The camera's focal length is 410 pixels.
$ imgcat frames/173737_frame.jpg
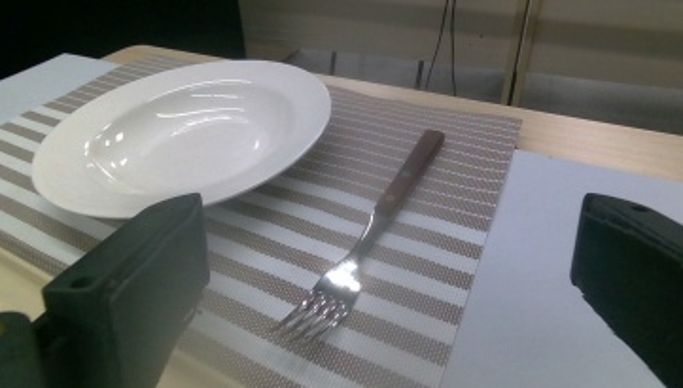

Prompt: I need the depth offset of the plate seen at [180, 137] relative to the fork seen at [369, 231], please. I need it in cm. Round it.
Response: 9 centimetres

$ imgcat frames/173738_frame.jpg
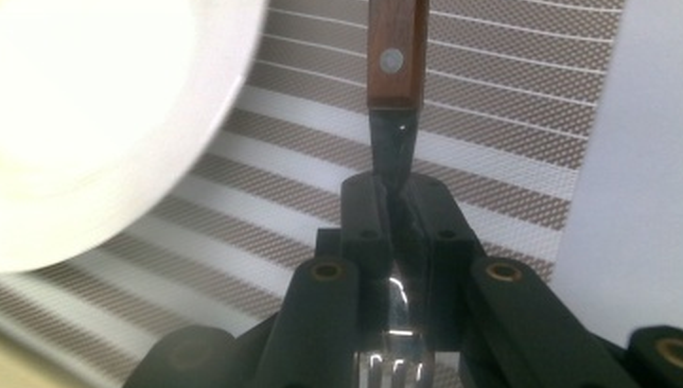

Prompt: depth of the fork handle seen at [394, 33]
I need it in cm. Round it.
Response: 8 centimetres

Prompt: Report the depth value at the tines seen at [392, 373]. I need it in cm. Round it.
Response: 9 centimetres

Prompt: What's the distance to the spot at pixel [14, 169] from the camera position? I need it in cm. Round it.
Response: 19 centimetres

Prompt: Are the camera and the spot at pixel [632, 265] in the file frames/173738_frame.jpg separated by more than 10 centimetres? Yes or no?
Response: yes

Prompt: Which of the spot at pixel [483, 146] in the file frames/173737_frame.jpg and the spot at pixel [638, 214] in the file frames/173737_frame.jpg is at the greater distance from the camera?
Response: the spot at pixel [483, 146] in the file frames/173737_frame.jpg

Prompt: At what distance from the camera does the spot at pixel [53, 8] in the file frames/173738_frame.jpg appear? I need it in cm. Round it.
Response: 21 centimetres

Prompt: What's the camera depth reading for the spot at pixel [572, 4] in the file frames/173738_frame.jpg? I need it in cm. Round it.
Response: 15 centimetres

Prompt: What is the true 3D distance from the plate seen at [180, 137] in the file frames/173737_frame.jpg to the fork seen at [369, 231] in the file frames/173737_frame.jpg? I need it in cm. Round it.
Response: 19 centimetres

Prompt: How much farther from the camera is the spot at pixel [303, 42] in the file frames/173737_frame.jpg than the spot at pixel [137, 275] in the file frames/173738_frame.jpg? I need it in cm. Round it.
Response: 138 centimetres

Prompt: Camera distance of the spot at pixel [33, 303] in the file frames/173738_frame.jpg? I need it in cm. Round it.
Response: 19 centimetres

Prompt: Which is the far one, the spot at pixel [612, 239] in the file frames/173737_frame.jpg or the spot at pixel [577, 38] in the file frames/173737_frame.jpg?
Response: the spot at pixel [577, 38] in the file frames/173737_frame.jpg

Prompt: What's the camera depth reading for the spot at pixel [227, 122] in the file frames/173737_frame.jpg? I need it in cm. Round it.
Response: 35 centimetres

